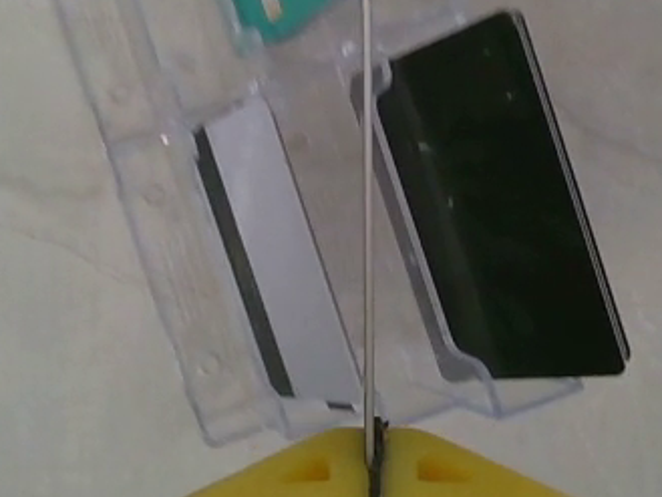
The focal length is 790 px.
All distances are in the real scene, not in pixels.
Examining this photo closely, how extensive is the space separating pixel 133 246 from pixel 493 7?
15.7 cm

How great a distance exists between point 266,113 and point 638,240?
0.17 meters

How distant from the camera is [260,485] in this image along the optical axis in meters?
0.08

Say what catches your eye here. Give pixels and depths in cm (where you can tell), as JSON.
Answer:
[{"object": "tray", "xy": [111, 95], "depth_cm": 26.9}, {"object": "dark card", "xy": [506, 196], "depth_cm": 18.2}, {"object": "thin card", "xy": [371, 196]}, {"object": "pale card", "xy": [276, 268], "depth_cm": 22.6}]

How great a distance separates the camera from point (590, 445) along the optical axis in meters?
0.30

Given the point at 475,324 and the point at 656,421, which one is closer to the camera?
the point at 475,324

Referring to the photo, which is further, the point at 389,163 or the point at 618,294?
the point at 618,294

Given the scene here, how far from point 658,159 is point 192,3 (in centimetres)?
18.6

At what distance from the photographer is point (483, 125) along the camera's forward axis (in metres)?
0.18

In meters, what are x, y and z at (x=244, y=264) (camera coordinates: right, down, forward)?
(-0.026, 0.004, 0.240)

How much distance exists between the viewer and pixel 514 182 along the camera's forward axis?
17.9 cm

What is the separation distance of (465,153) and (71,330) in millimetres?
156

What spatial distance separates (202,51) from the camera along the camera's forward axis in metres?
0.27

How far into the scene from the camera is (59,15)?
26.6 cm

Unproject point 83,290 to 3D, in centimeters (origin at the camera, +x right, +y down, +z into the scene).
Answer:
(-8.4, 1.4, 27.3)

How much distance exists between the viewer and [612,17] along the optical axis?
0.29 m

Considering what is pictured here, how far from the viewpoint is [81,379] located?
27.5 centimetres

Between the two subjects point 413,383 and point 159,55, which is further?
point 413,383
